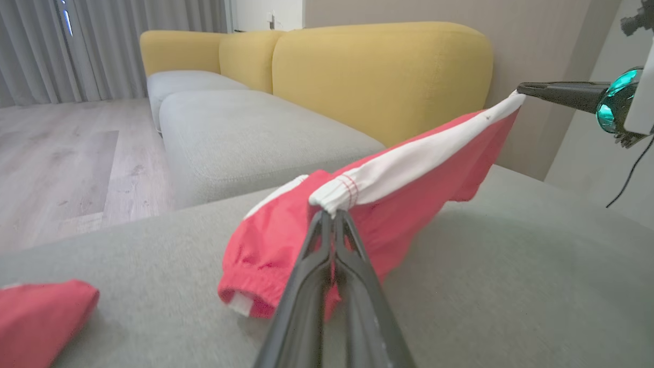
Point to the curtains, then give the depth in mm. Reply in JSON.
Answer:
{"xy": [122, 41], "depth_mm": 2645}

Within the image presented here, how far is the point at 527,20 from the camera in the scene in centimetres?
74.1

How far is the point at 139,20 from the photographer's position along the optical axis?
8.715ft

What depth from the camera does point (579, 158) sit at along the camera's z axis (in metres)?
0.886

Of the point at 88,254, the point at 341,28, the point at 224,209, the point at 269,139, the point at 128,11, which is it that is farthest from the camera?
the point at 128,11

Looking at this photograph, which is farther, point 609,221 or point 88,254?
point 609,221

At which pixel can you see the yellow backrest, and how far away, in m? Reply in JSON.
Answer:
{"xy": [384, 73], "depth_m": 0.828}

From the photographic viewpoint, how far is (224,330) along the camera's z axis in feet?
0.638

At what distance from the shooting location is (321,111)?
3.800 ft

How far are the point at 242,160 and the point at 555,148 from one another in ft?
3.422

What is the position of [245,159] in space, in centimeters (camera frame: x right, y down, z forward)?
(-18.3, -5.4, 59.6)

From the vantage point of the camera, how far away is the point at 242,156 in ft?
1.974

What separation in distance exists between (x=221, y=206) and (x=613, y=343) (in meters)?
0.457

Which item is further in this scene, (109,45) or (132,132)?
(109,45)

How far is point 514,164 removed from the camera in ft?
2.745

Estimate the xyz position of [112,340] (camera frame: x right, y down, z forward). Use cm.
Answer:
(-15.7, 11.4, 18.1)

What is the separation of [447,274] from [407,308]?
66mm

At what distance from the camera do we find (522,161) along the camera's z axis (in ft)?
2.689

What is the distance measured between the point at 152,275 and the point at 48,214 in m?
1.103
